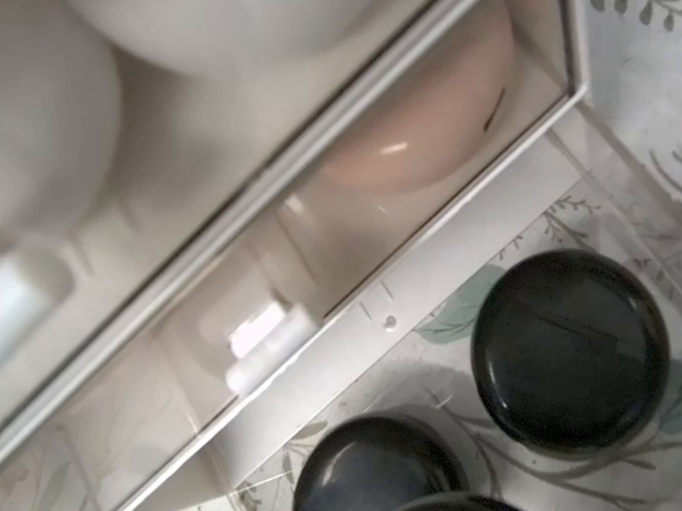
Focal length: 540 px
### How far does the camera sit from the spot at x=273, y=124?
7.3 cm

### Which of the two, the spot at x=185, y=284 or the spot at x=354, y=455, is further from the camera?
the spot at x=354, y=455

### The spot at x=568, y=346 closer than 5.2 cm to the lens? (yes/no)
no

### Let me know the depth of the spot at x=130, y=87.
7.8 cm

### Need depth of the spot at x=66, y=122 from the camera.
6.9 cm

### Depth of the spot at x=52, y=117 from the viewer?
6.8 cm

